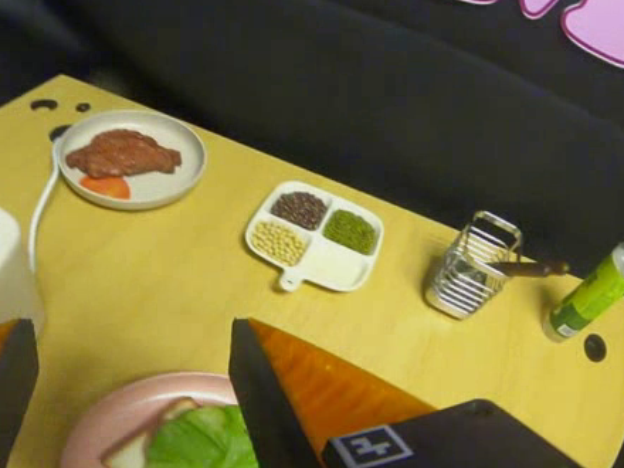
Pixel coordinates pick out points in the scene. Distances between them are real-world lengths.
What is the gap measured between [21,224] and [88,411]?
0.275 m

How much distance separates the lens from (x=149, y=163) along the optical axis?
0.579 metres

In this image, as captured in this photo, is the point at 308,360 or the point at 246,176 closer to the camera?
the point at 308,360

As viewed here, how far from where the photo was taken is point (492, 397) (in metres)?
0.488

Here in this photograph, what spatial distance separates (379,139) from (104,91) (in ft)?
1.539

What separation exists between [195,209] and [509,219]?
1.681 feet

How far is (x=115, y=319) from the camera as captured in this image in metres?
0.431

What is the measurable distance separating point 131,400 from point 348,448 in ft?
1.107

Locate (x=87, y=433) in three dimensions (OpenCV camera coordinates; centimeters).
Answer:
(-16.4, 20.0, 32.5)

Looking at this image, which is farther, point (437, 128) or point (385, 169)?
point (385, 169)

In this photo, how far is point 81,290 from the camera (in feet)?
1.444

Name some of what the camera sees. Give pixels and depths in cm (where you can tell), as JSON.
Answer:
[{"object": "wire holder", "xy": [472, 265]}, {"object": "tabletop", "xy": [149, 287], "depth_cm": 47.2}, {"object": "pink plate", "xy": [95, 431], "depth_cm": 33.0}, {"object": "green bottle", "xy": [603, 281]}]

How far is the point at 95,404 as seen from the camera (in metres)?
0.342

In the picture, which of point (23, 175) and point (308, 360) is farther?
point (23, 175)

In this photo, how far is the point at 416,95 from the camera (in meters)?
0.622

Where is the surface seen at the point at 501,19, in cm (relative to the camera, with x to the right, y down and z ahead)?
(27.3, -28.8, 51.5)

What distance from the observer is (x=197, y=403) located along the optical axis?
38.7 cm

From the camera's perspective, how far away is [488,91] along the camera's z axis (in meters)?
0.593
